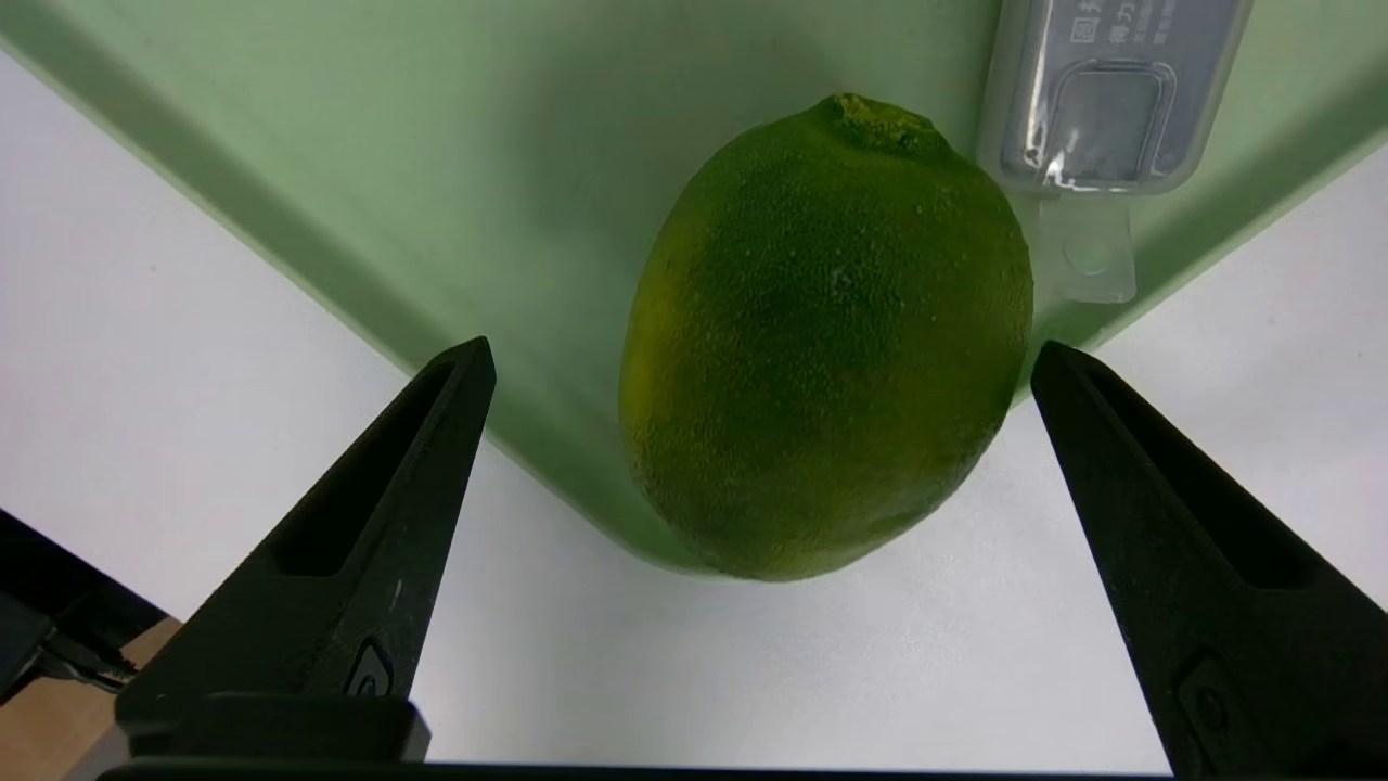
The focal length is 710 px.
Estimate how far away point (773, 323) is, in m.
0.10
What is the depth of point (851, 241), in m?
0.09
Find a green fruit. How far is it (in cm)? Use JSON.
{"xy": [823, 335], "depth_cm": 9.3}
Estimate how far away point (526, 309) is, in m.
0.16
